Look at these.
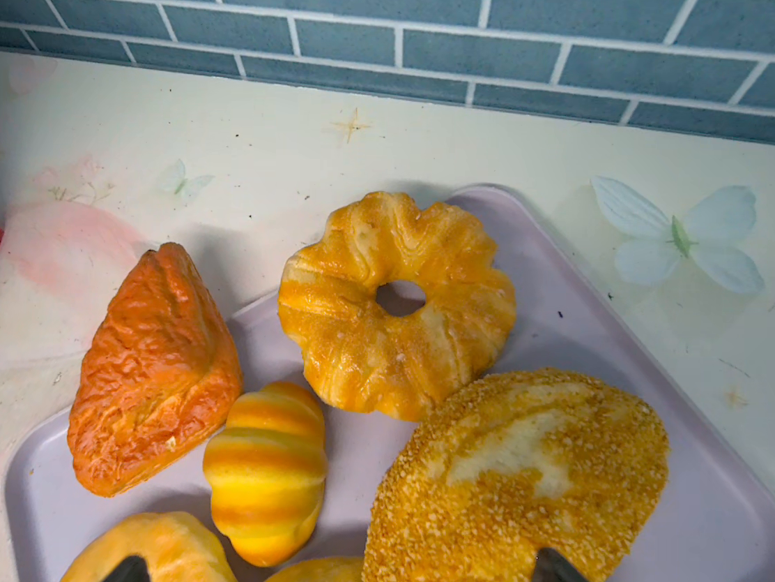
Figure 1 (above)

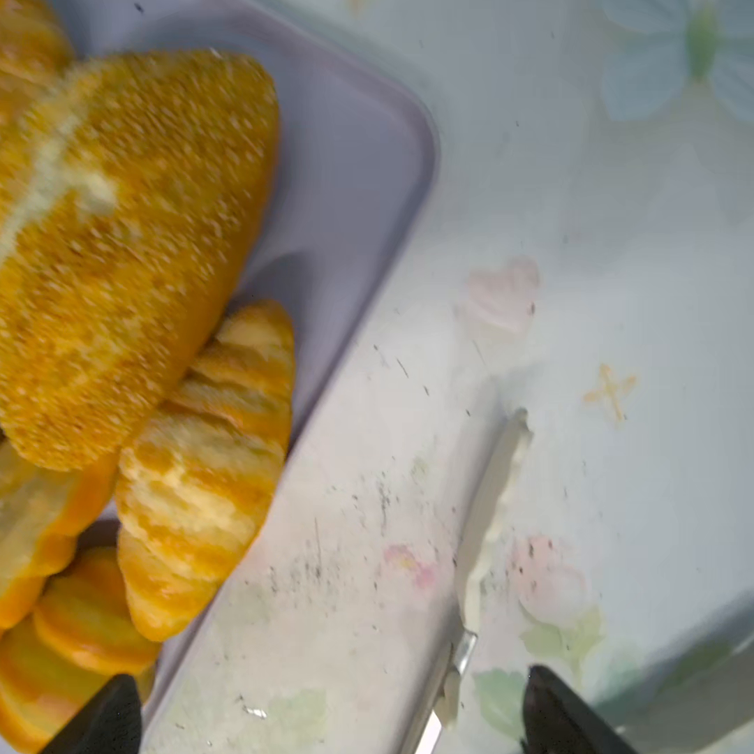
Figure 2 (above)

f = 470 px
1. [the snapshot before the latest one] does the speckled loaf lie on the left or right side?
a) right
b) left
a
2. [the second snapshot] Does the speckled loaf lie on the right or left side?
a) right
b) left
b
